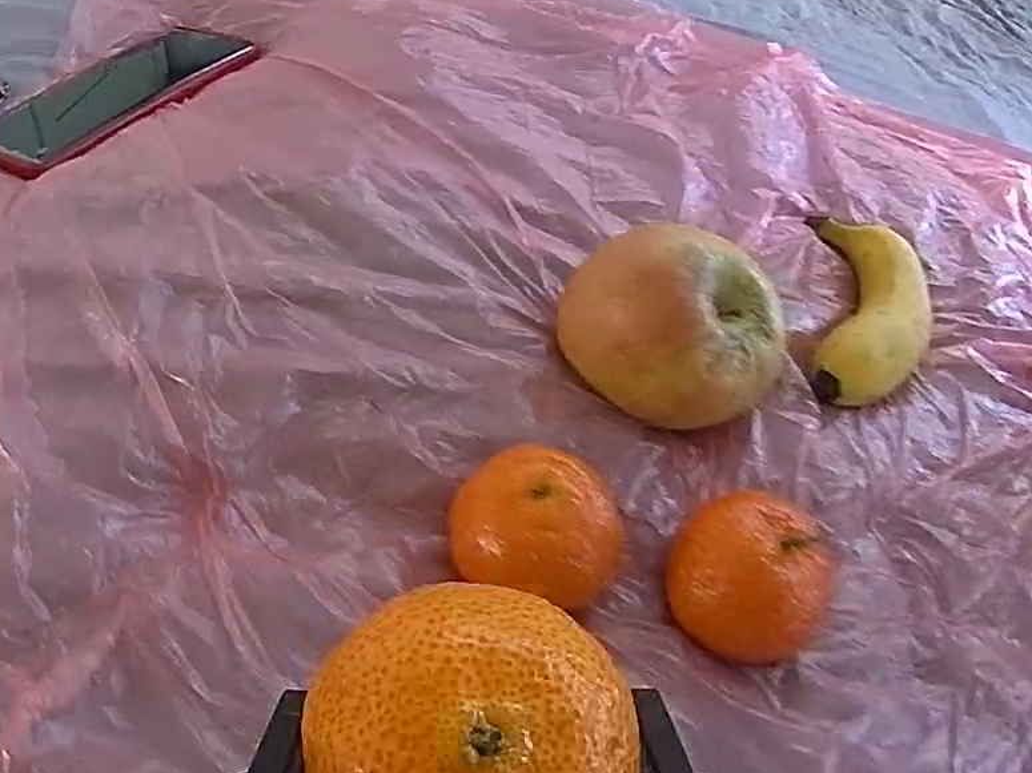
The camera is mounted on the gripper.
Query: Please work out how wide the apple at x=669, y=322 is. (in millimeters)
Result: Something like 70 millimeters.
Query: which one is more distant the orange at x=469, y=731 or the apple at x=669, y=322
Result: The apple, I'd say.
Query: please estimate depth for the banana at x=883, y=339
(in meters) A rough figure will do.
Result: The banana at x=883, y=339 sits about 0.27 meters away.
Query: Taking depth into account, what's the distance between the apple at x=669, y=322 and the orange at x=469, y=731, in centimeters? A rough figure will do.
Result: approx 18 centimeters
